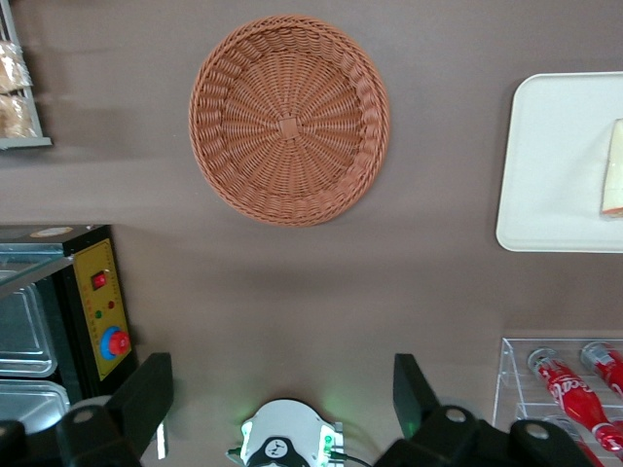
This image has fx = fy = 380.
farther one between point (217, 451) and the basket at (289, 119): point (217, 451)
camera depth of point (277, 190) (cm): 61.9
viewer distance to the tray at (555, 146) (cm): 56.5
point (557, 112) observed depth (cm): 55.2
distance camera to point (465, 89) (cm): 55.7
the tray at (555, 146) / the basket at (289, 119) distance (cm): 40.5
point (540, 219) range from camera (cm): 59.7
